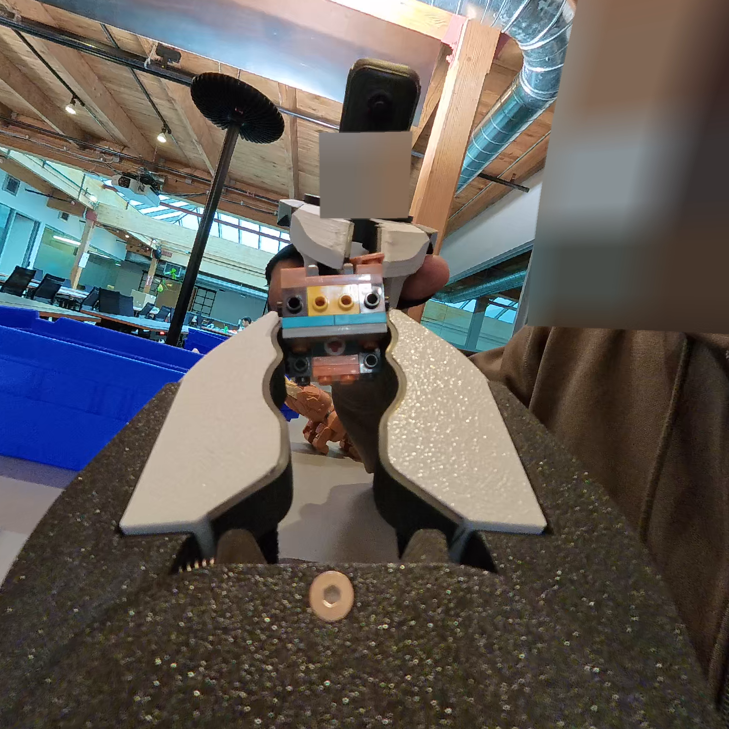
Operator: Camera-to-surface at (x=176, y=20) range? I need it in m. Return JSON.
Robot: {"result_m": 1.81}
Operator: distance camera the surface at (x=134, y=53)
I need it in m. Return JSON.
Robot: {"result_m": 3.26}
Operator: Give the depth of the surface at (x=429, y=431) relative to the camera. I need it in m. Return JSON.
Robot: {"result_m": 0.08}
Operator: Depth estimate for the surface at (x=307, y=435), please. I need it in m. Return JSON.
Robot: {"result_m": 0.58}
